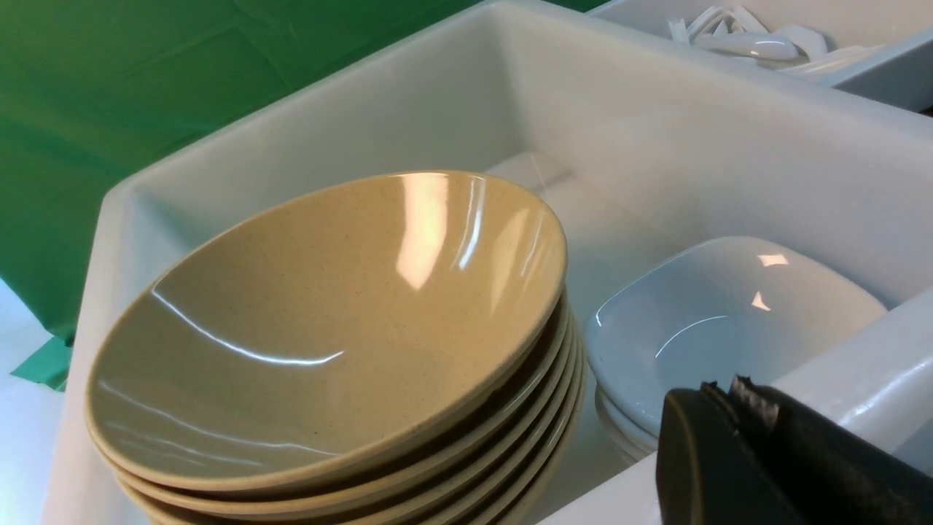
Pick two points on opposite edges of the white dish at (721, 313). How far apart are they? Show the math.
Real span ≈ 13.0 cm
Edge pixels: (603, 388), (821, 263)
Span in the image = sqrt((821 - 603)^2 + (388 - 263)^2) = 251 px
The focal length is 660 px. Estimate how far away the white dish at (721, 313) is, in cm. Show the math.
Distance = focal length * real span / span in the image = 660 * 13.0 / 251 = 34.2 cm
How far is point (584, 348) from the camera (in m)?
0.345
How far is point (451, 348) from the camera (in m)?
0.354
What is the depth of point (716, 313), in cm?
35.2
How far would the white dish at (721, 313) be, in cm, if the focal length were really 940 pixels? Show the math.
Distance = focal length * real span / span in the image = 940 * 13.0 / 251 = 48.7 cm
